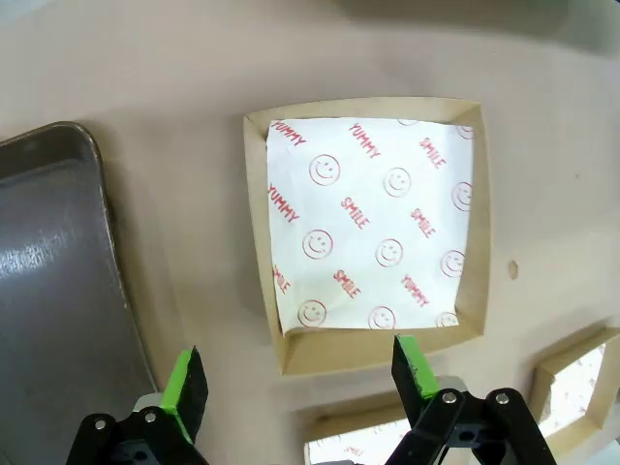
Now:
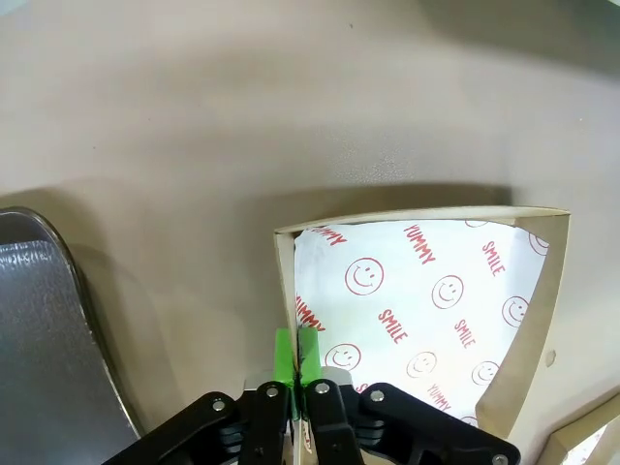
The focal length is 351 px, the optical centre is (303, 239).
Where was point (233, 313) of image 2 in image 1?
[229, 211]
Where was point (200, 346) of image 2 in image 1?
[202, 242]
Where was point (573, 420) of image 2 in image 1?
[557, 354]
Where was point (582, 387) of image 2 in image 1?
[558, 315]
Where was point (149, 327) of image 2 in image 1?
[163, 228]
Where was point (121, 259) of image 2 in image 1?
[145, 172]
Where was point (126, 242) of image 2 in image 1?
[150, 158]
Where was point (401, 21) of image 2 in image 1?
out of view
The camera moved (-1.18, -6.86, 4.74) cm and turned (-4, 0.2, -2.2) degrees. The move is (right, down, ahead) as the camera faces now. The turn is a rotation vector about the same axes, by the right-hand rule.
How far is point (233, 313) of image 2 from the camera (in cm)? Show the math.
Same point in image 1: (229, 211)
Lens distortion: small
Corrected for the turn = (229, 211) rotated by (4, -0.2, 2.2) degrees = (229, 183)
Disparity in y = 183 - 313 = -130 px
Pixels from centre = 183 - 239 = -56 px
Depth = (focal length * move down - pixels from centre * move ahead) / disparity = (351 * (-6.86) - (-56) * 4.74) / (-130) = (-2407.86 - (-265.44)) / (-130) = -2142.42 / (-130) = 16.5 cm
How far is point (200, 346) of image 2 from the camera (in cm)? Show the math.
Same point in image 1: (202, 242)
Lens distortion: too large to triangulate
Estimated depth ≈ 16.4 cm
